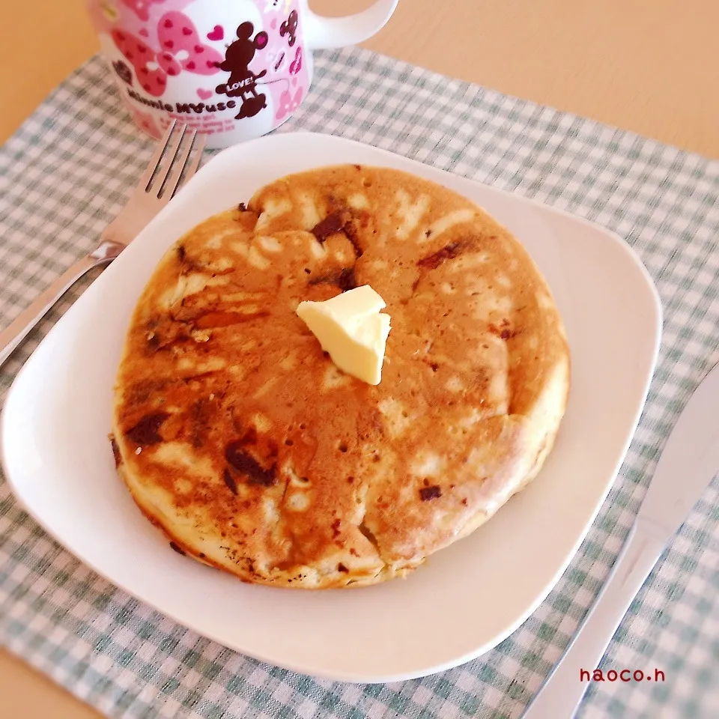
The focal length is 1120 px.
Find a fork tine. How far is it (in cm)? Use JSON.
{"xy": [168, 165], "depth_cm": 48.8}
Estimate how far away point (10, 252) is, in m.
0.493
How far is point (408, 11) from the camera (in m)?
0.575
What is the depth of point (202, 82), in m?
0.467
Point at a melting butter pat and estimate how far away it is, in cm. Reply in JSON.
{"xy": [350, 330], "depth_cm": 37.8}
